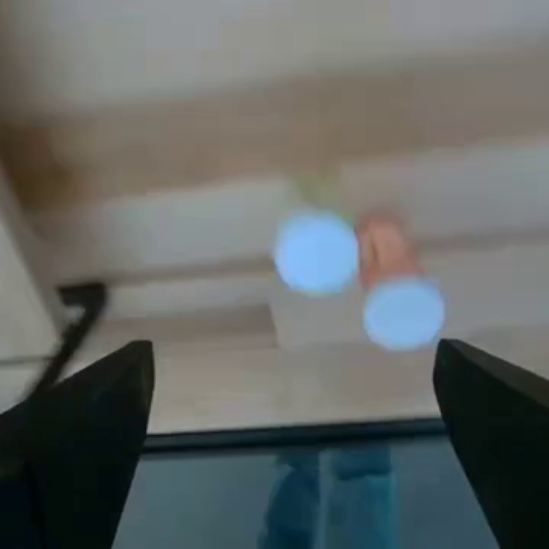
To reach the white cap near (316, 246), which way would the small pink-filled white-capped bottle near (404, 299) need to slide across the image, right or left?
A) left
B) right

A)

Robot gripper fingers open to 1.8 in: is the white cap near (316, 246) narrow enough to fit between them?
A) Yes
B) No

A)

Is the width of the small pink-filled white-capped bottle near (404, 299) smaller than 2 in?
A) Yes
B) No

A)

